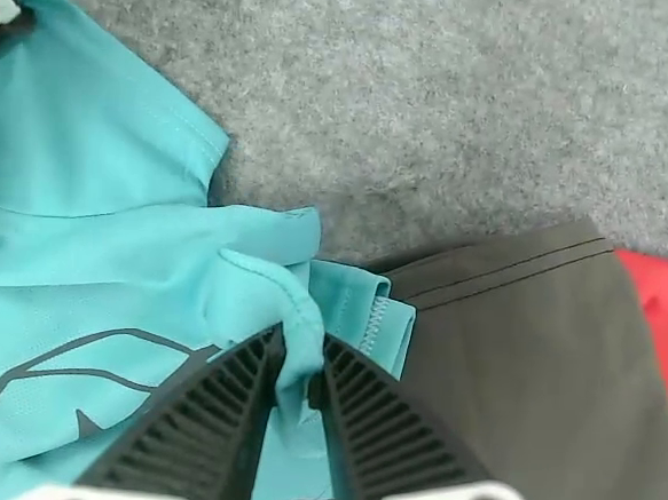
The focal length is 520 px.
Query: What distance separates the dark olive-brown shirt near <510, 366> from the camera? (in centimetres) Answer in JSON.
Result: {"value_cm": 23.3}
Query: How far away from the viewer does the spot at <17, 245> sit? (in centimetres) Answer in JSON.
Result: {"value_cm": 19.8}
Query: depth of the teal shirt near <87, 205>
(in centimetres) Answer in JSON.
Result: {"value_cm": 20.7}
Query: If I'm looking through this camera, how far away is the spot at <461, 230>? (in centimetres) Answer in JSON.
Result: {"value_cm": 25.8}
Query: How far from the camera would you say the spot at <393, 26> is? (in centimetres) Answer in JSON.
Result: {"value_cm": 25.2}
